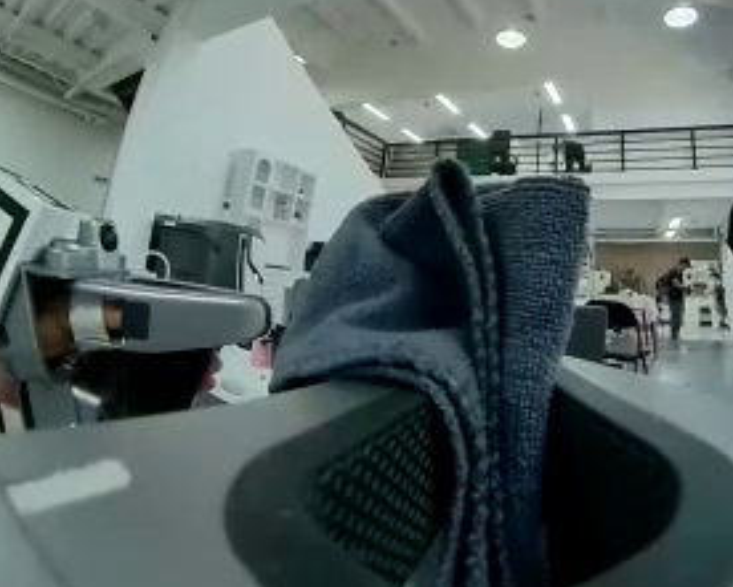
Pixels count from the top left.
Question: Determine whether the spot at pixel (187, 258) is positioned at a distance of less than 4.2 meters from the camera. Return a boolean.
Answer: True

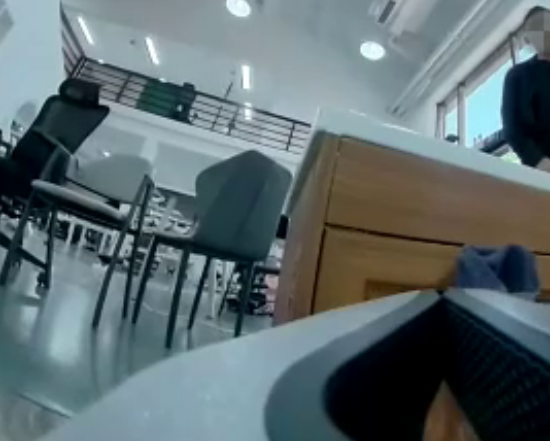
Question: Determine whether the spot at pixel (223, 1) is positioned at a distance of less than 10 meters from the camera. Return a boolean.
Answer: True

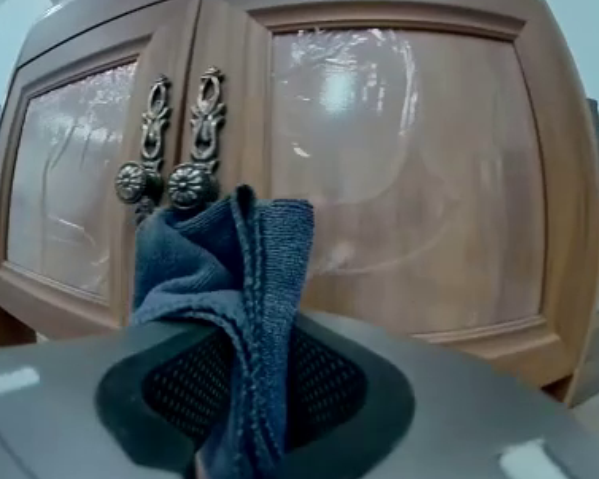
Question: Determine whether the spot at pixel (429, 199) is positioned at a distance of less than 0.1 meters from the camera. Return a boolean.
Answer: False

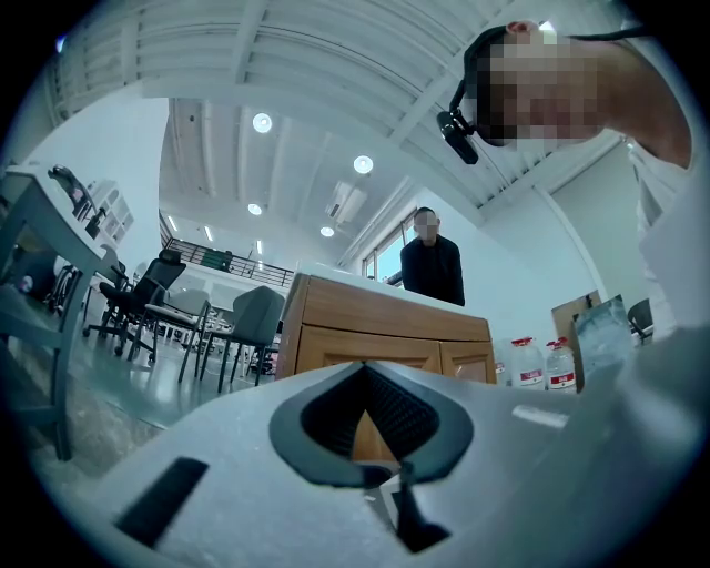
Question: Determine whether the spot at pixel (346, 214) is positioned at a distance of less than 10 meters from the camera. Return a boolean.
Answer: True

